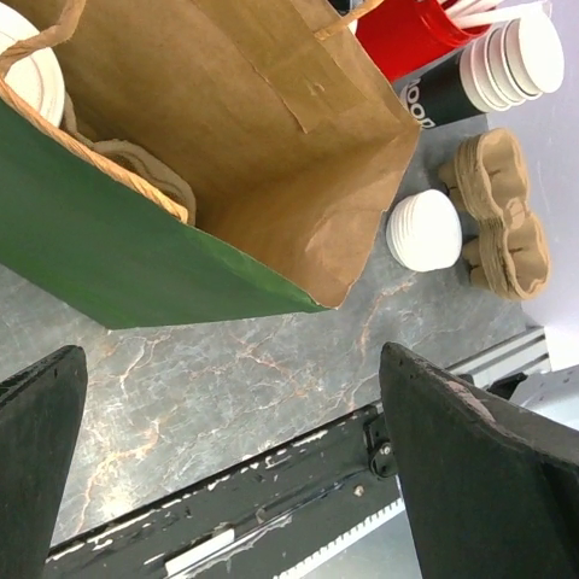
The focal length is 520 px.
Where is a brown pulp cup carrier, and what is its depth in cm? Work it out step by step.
Position in the image: (483, 175)
Opposite edges: (473, 138), (520, 299)
Apparent span = √((520 − 473)² + (299 − 138)²) = 168 px
True span ≈ 20.6 cm
Distance = focal length × true span ÷ apparent span = 520 × 20.6 ÷ 168 = 63.8 cm
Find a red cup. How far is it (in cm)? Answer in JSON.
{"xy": [408, 35], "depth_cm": 49.5}
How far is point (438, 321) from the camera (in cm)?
66.4
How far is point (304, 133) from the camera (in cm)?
28.6
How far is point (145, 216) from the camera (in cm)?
19.3
